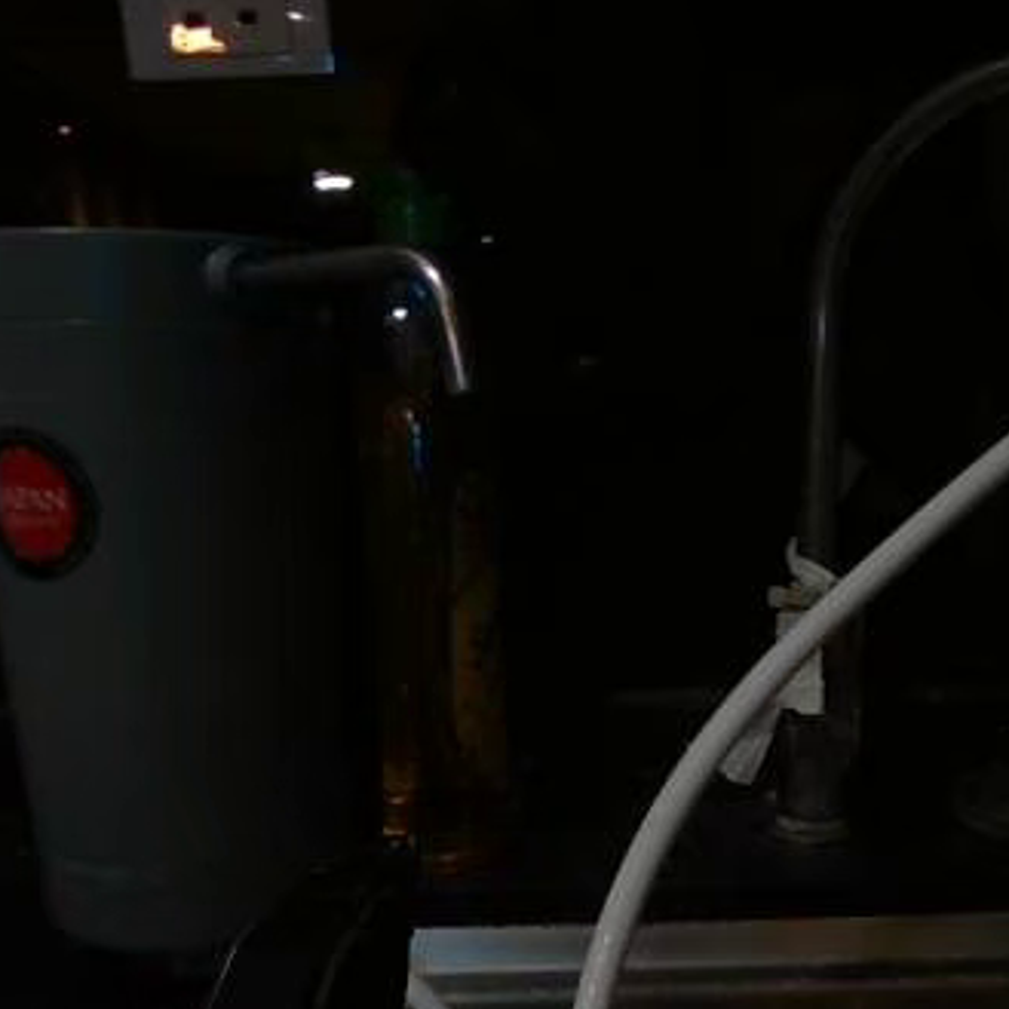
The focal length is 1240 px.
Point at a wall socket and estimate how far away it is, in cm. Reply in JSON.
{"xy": [194, 26], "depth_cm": 48.9}
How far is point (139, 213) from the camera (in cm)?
52.1
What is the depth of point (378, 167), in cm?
47.8
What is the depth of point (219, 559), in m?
0.406
